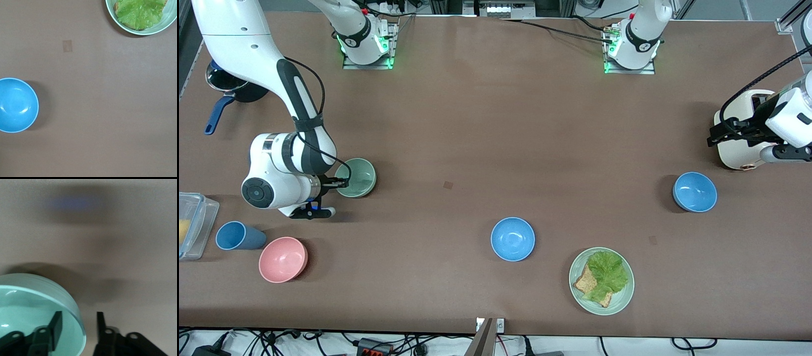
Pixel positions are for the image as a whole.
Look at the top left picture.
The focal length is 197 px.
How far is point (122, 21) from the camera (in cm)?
47.0
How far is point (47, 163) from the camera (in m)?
0.56
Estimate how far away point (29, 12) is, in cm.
48.8
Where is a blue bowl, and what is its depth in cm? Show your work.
Location: (11, 105)
Edge pixels: (10, 78), (10, 132)
Size in the image = 132 - 78 = 54 px
Physical size: about 13.4 cm
Distance from the camera = focal length * physical size / size in the image = 197 * 13.4 / 54 = 48.9 cm
